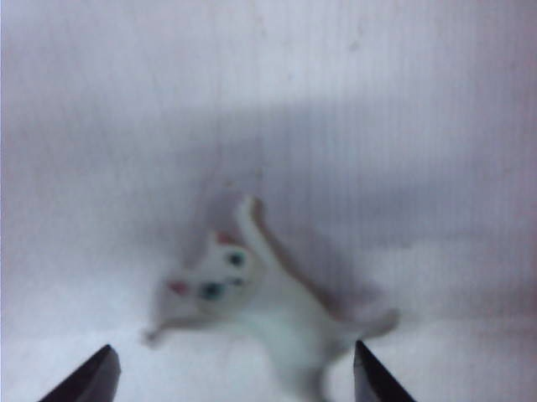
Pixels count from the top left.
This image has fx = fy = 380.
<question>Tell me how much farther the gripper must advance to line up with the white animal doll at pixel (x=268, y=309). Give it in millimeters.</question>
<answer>17</answer>
